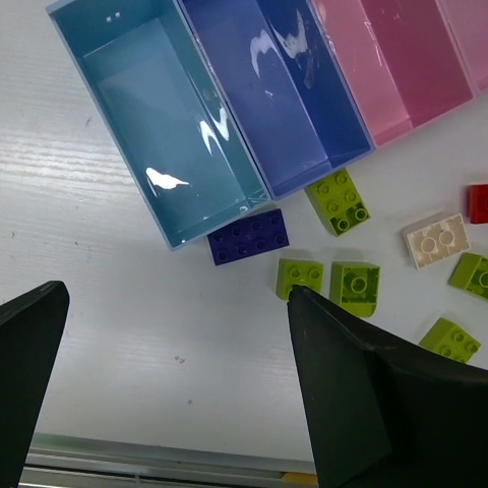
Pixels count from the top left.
Prompt: Tapping the pink tray @ (395, 50) on its left edge sends it which way, away from the centre or toward the centre of the image?
Response: away from the centre

Prompt: Does the pink tray @ (395, 50) appear somewhere other than left of the photo's centre?
Response: yes

Prompt: If the image is split into two equal columns numbered 0 and 1 from the left, which holds the medium blue tray @ (133, 50), column 0 or column 1?
Response: column 0

